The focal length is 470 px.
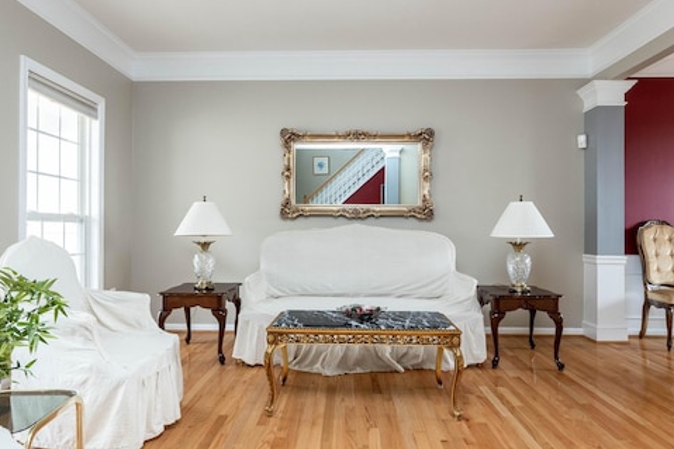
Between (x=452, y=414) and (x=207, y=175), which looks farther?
(x=207, y=175)

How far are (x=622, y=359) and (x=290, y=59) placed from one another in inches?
158

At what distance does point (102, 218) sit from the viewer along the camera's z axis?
13.9ft

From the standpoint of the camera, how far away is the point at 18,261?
248 centimetres

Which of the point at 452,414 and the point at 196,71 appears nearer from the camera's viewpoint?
the point at 452,414

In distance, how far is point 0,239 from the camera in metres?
2.98

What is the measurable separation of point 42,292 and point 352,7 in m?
2.96

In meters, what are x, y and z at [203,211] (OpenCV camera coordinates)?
(-1.14, -0.11, 4.07)

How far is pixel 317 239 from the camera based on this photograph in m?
4.42

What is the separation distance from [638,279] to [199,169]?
4552 millimetres

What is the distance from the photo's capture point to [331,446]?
232 cm

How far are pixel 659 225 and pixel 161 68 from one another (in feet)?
16.9

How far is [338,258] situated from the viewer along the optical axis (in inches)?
170

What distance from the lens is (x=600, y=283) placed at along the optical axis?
4425mm

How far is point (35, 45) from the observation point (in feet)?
11.0

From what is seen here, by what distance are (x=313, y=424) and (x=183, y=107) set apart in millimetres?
3464

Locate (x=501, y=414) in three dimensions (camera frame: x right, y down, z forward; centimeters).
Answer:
(96, 111, 273)

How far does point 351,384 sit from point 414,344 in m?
0.78

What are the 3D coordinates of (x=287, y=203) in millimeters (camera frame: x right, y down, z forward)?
(-485, -206, 4699)

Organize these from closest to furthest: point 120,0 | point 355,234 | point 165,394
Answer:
1. point 165,394
2. point 120,0
3. point 355,234

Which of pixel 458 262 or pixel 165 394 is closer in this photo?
pixel 165 394

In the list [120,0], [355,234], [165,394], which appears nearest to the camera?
[165,394]

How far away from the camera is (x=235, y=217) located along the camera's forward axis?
476cm
